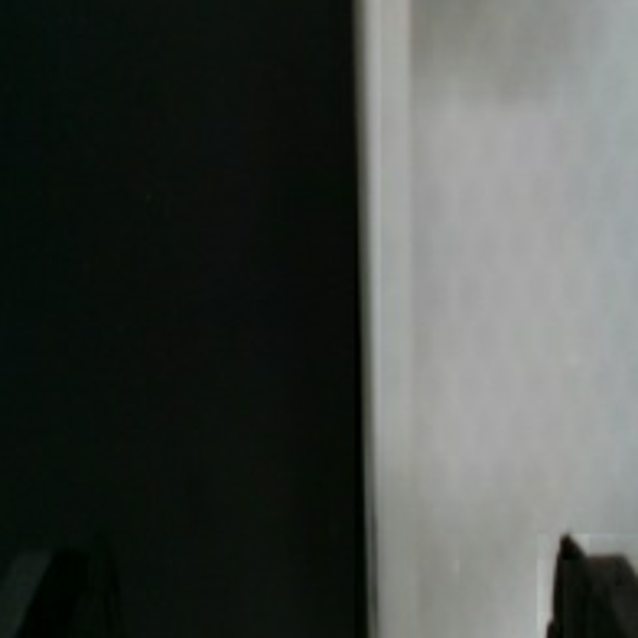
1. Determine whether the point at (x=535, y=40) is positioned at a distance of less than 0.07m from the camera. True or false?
False.
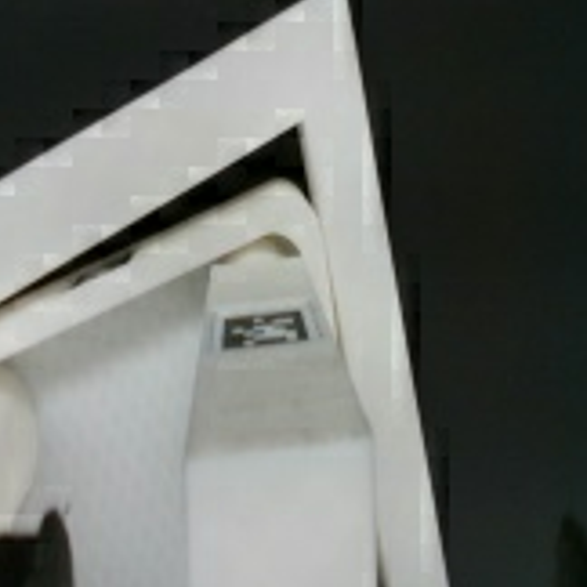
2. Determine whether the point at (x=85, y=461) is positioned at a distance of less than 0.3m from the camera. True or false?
True.
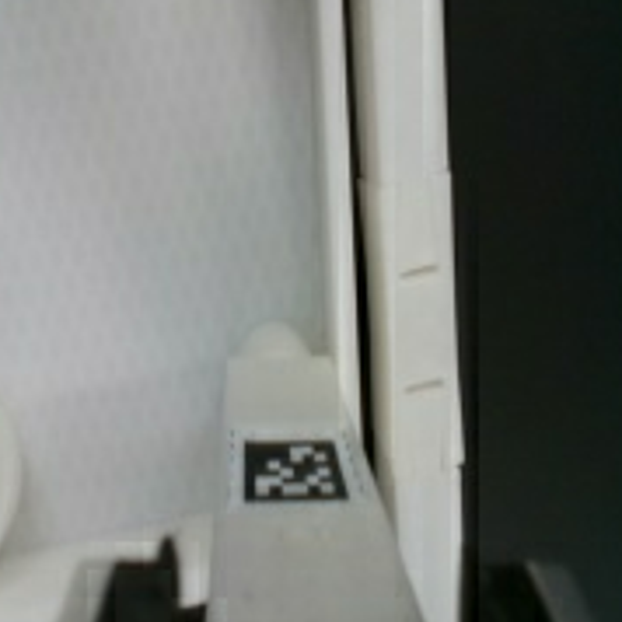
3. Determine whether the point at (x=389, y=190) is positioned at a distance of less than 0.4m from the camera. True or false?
True.
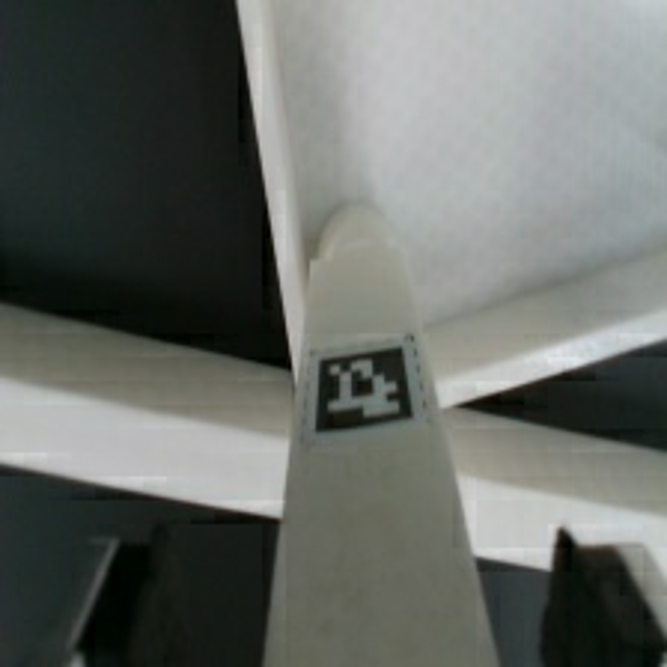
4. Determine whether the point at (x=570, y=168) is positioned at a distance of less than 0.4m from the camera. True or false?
True.
